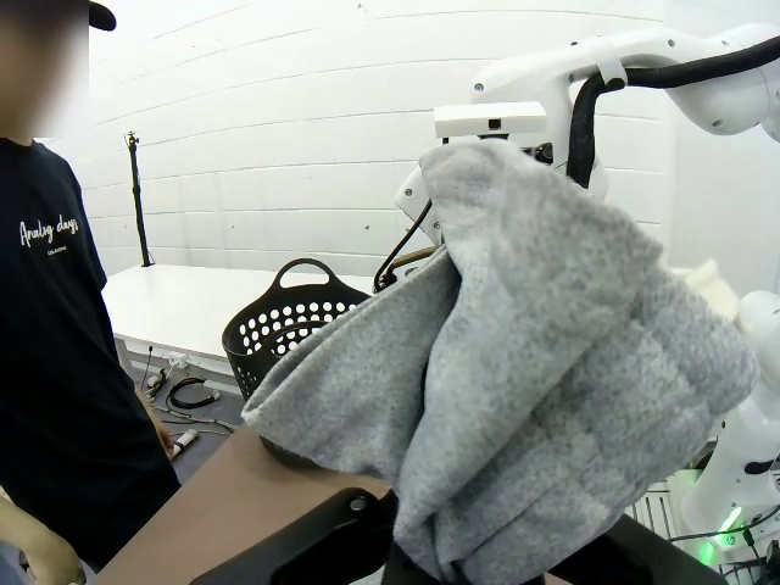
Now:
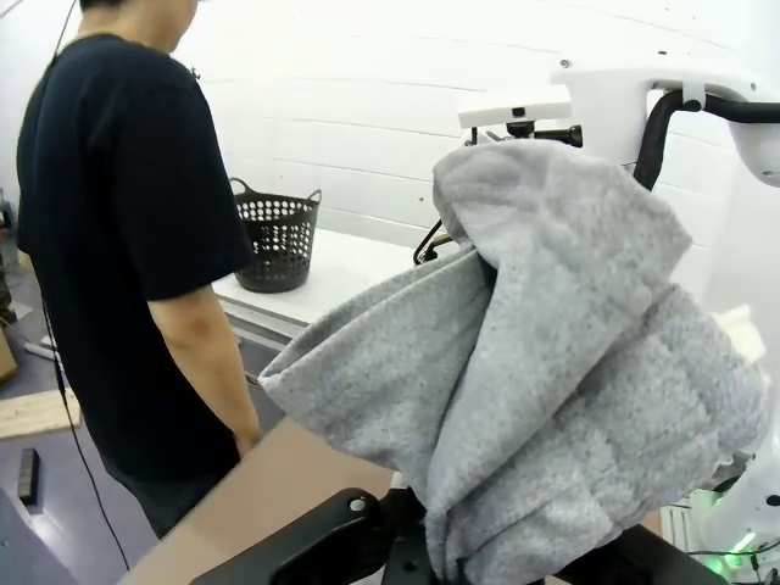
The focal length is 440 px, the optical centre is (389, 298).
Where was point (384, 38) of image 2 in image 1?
[308, 76]
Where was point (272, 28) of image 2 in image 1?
[204, 84]
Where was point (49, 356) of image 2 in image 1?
hidden
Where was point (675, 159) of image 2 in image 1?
[613, 140]
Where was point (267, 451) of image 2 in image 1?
[198, 482]
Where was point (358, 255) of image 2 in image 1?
hidden
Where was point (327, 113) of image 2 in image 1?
[266, 159]
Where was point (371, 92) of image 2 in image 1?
[303, 130]
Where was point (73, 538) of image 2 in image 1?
out of view
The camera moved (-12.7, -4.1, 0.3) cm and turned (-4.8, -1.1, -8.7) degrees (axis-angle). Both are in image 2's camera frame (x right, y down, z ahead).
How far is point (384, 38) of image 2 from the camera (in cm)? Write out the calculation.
Match in image 1: (308, 76)
Lens distortion: too large to triangulate
Estimated depth ≈ 151.3 cm
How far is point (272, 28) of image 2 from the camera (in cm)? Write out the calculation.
Match in image 1: (204, 84)
Lens distortion: too large to triangulate
Estimated depth ≈ 164.9 cm
